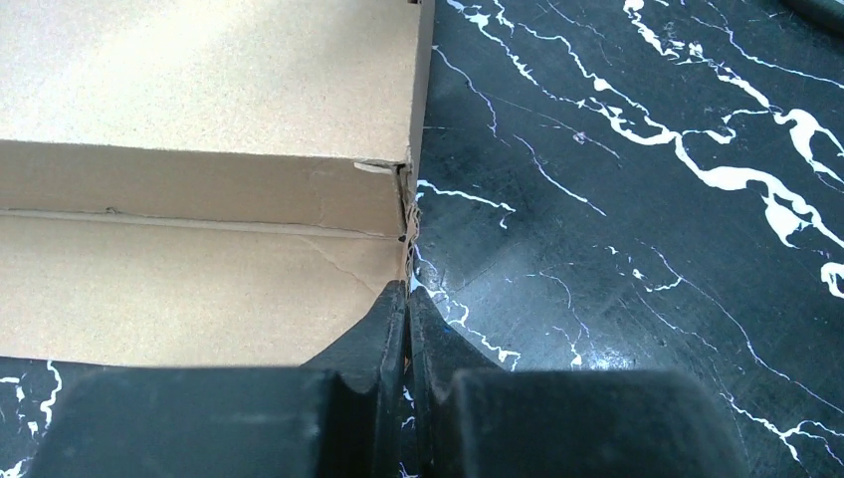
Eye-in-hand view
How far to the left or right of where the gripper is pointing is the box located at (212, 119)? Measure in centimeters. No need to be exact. left: 6 centimeters
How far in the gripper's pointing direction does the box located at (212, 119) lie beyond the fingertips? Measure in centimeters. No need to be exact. ~3 centimeters
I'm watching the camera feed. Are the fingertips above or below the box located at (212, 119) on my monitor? below
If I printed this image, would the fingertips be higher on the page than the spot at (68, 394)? yes
